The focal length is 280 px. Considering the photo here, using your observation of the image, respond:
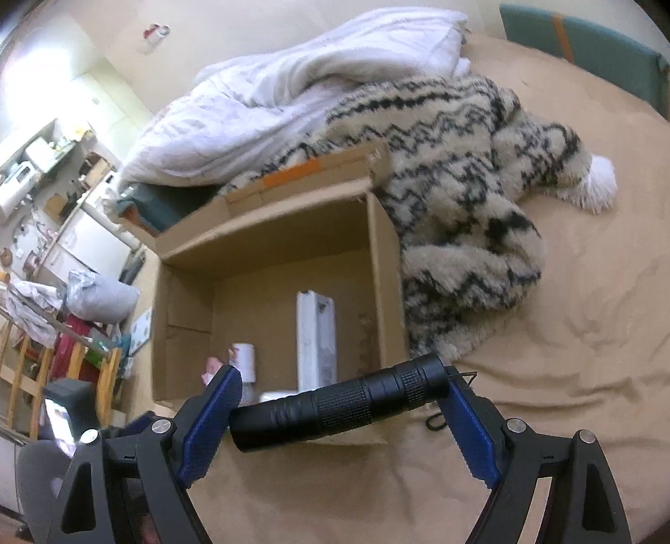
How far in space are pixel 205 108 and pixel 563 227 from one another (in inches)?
36.48

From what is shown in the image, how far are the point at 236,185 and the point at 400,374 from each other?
539mm

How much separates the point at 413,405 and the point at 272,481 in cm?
24.4

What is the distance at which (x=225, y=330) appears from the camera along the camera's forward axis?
364 mm

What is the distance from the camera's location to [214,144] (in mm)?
529

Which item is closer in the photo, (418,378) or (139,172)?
(418,378)

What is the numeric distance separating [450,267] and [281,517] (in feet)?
1.025

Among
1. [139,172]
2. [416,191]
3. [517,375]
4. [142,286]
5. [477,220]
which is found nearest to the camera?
[517,375]

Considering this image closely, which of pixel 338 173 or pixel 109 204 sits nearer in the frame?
pixel 338 173

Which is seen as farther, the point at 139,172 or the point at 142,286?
the point at 142,286

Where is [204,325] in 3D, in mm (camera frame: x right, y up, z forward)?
(-189, -74, 365)

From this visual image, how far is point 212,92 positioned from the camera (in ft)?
2.511

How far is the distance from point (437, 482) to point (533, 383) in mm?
125

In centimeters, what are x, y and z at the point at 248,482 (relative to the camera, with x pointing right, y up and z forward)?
(-10.3, -24.1, 24.2)

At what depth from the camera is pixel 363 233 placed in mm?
272

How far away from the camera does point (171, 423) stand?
2.59 inches

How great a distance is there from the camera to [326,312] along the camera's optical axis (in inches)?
11.08

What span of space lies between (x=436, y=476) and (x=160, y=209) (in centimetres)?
72.8

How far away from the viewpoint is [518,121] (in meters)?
0.326

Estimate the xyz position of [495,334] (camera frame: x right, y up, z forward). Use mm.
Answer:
(157, -59, 235)

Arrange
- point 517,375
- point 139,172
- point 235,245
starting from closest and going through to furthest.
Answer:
point 517,375, point 235,245, point 139,172

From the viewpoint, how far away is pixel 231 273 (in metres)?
0.371

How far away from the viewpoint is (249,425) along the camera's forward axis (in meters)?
0.091
